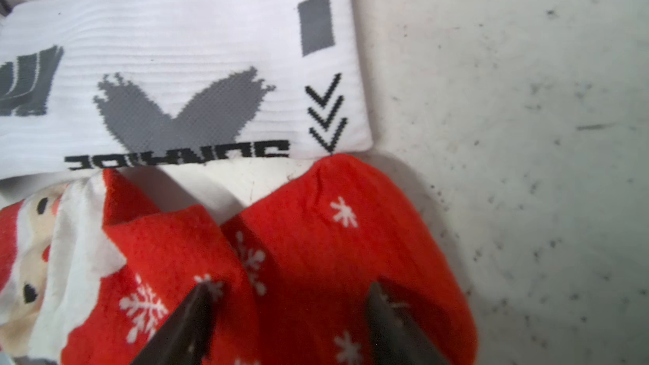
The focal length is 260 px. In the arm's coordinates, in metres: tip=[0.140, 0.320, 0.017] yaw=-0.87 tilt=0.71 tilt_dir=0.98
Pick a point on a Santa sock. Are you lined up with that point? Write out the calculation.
Santa sock: at (337, 248)
Spot straight below the gripper: (288, 297)
Error right in the image: about 0.018 m
Error up in the image: about 0.017 m
Image right, in the arm's axes = (cos(yaw), sin(yaw)) = (cos(-0.87), sin(-0.87)) = (0.645, -0.764)
Image up, in the arm's axes = (-sin(yaw), cos(yaw)) = (0.764, 0.645)
Move = error right * image right + error up * image up = 0.018 * (0.645, -0.764) + 0.017 * (0.764, 0.645) = (0.025, -0.003) m
New position = tip + move = (0.140, 0.320) + (0.025, -0.003) = (0.165, 0.317) m
Length of the move = sqrt(0.025^2 + (-0.003)^2) = 0.025 m
Lined up (within 0.02 m)? 0.025 >= 0.02, so no
